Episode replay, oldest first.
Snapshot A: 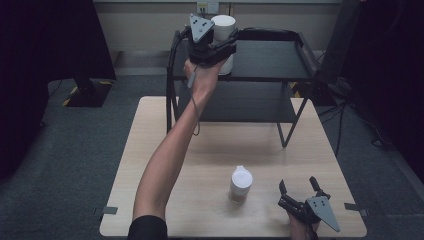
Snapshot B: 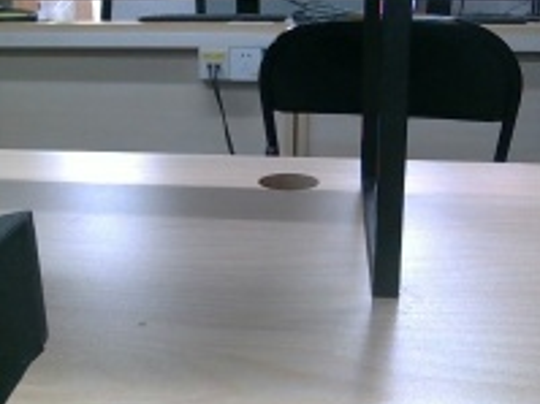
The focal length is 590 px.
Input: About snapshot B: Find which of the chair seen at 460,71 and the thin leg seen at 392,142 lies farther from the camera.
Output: the chair
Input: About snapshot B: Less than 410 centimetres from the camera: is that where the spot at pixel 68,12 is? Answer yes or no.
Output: yes
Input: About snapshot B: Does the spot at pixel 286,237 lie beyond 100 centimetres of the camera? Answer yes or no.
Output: no
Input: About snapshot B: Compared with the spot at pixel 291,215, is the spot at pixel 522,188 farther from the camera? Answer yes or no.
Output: yes
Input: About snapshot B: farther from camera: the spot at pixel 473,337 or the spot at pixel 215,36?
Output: the spot at pixel 215,36
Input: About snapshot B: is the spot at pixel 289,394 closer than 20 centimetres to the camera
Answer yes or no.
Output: no
